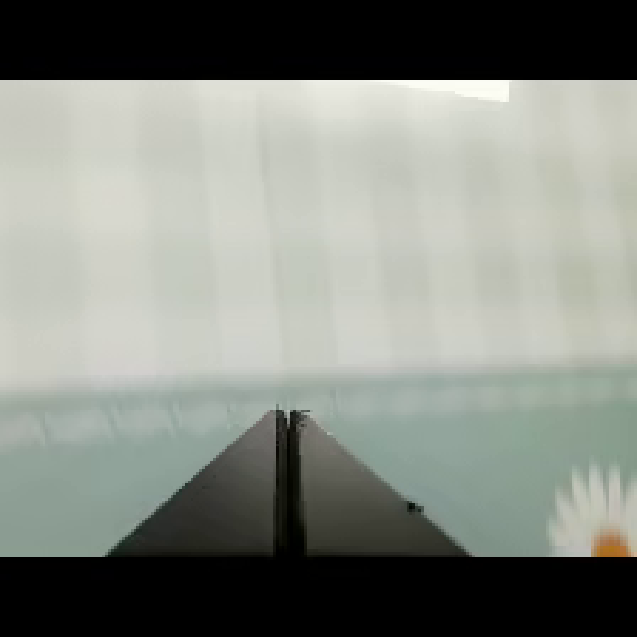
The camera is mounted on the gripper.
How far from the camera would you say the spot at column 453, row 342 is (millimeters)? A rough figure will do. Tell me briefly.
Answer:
Estimated at 479 millimetres.
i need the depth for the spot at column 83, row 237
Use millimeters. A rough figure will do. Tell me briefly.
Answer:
Roughly 389 millimetres from the viewpoint.
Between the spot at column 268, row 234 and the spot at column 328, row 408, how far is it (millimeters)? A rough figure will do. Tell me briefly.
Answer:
About 117 millimetres.
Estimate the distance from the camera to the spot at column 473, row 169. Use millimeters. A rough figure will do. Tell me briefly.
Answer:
About 513 millimetres.
